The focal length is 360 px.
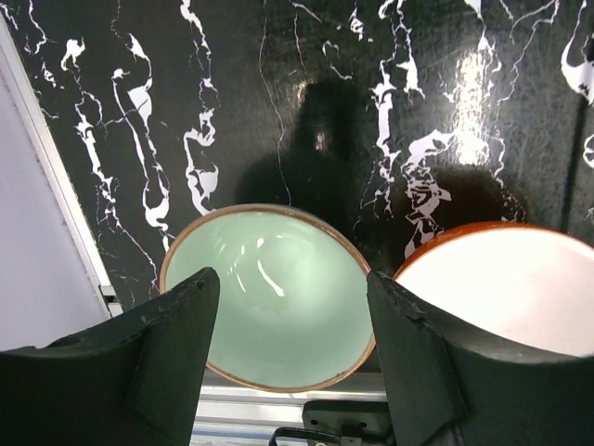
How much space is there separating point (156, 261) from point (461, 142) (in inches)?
8.73

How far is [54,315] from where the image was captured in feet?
1.01

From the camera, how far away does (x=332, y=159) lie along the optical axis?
216mm

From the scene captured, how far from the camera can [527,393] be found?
2.01 inches

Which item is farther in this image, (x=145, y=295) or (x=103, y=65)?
(x=145, y=295)

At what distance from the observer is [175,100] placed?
0.22 metres

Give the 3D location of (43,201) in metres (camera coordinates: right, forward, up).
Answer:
(-0.189, 0.265, 0.019)

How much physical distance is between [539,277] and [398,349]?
12.8 centimetres

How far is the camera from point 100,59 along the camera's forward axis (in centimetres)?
21.4

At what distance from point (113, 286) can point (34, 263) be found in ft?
0.22

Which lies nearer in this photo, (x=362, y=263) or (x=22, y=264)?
(x=362, y=263)

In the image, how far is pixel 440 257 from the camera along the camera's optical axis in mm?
174

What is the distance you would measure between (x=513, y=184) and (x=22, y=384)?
228 millimetres

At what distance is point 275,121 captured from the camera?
0.696 ft

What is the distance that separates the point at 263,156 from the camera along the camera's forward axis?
223mm

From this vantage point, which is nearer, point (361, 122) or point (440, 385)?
point (440, 385)

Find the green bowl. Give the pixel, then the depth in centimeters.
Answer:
(279,308), 23.0 centimeters

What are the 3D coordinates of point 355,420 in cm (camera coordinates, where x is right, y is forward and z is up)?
(4.9, 30.4, -16.4)
